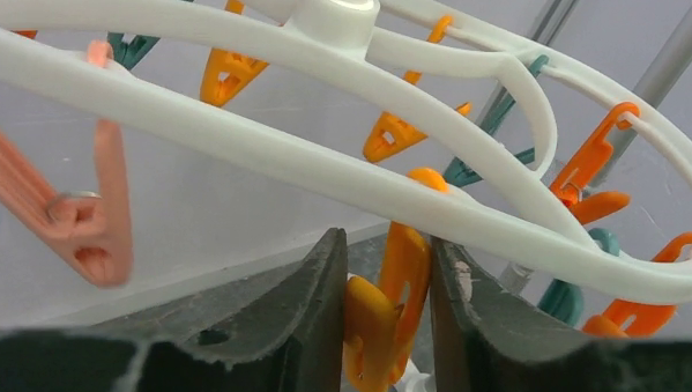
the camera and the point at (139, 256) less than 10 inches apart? nope
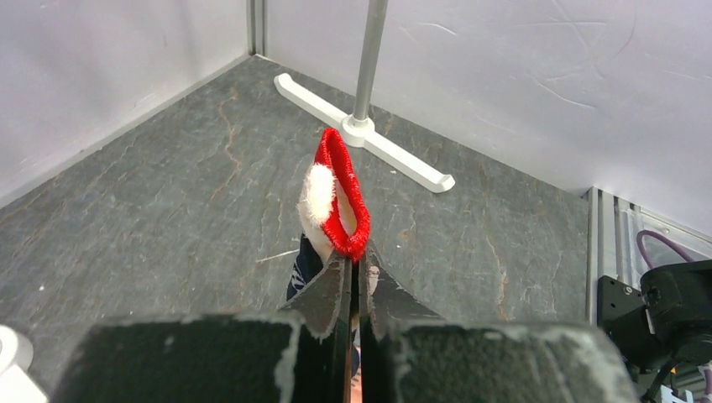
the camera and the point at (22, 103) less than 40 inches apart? yep
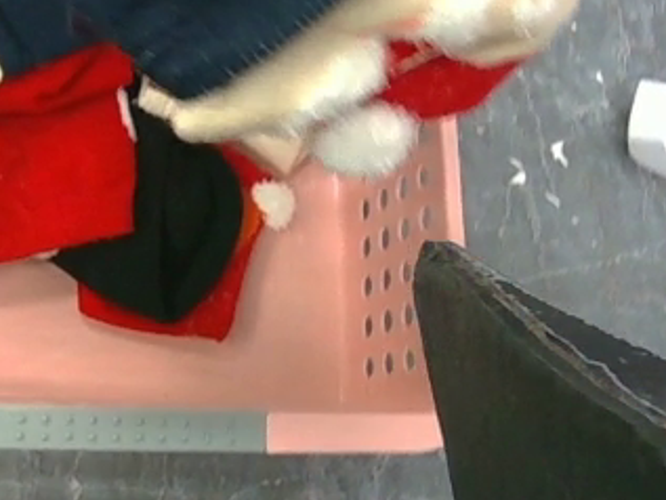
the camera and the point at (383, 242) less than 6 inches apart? nope
